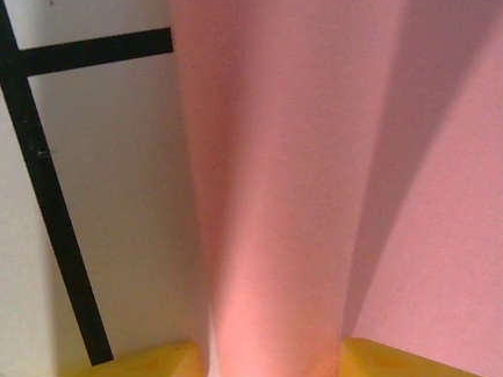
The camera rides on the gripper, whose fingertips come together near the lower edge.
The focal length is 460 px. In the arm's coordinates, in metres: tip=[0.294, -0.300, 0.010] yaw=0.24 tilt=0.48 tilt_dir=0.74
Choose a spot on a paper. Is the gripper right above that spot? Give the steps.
Paper: pixel (352, 143)
Spot straight below the gripper: (262, 356)
Offset right in the picture ≈ 0.019 m
Offset up in the picture ≈ 0.044 m
Picture right, in the arm's axes = (cos(yaw), sin(yaw)) = (cos(0.24), sin(0.24)) = (0.971, 0.238)
Picture up, in the arm's axes = (-sin(yaw), cos(yaw)) = (-0.238, 0.971)
Move = offset right · picture right + offset up · picture up = 0.019 · (0.971, 0.238) + 0.044 · (-0.238, 0.971) = (0.008, 0.047) m
New position = tip + move = (0.294, -0.300) + (0.008, 0.047) = (0.302, -0.253) m
Length of the move = √(0.008² + 0.047²) = 0.048 m
Lined up (within 0.02 m)? 0.048 ≥ 0.02, so no
